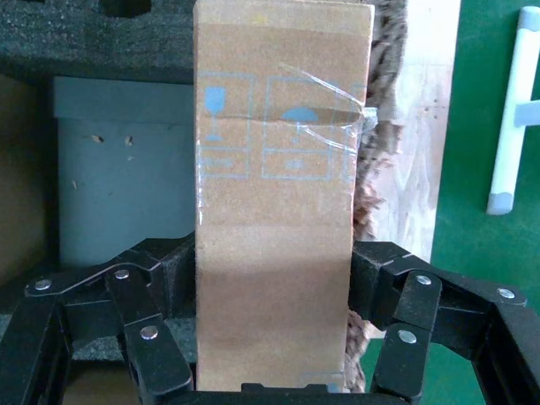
Find out if the surface at (178, 72) is farther than 0.2 metres from the camera
Answer yes or no.
yes
How long would a straight line from the surface at (55, 71) to the surface at (73, 114) be (m)? Reply in plain English.
Measured point to point, the surface at (55, 71) and the surface at (73, 114) are 0.046 metres apart.
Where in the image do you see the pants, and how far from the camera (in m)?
I don't see any pants in this image.
